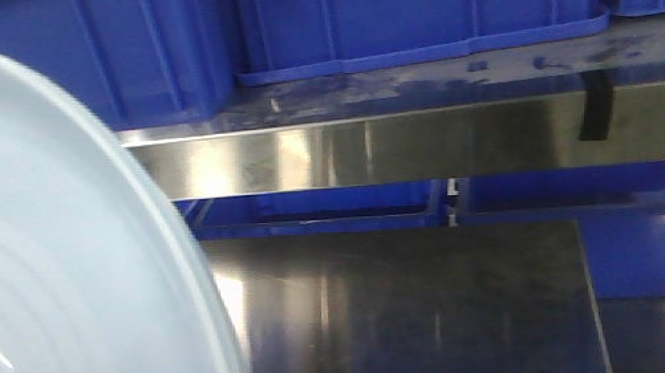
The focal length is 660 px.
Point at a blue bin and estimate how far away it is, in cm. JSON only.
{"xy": [317, 17], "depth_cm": 63.7}
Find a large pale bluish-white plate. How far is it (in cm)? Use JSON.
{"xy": [17, 290], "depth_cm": 15.3}
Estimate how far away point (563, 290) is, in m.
0.450
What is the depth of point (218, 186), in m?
0.595
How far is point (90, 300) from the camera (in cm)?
14.6
